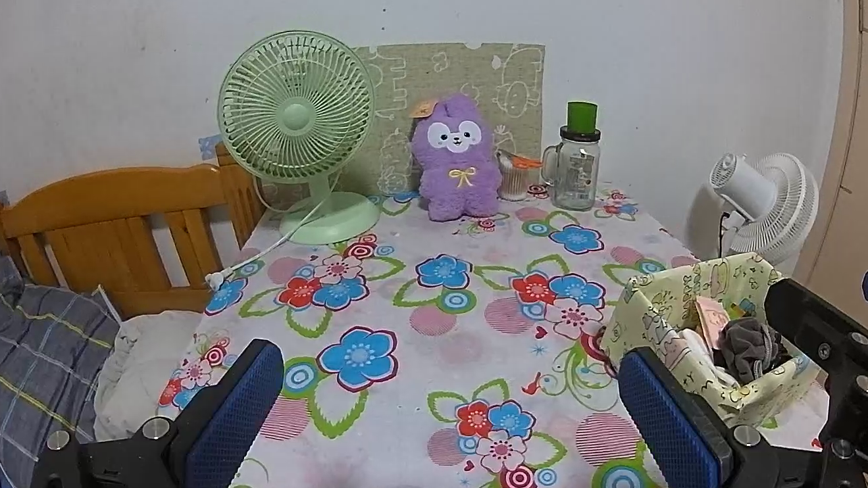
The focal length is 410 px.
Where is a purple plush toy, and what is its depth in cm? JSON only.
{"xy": [458, 163], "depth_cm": 65.0}
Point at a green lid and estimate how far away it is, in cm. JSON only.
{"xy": [582, 118], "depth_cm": 62.9}
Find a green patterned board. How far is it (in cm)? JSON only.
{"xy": [510, 84], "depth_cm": 72.3}
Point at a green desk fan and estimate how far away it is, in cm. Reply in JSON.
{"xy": [300, 123], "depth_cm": 47.9}
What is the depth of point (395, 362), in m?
0.388
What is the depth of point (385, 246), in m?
0.595
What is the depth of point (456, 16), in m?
0.655
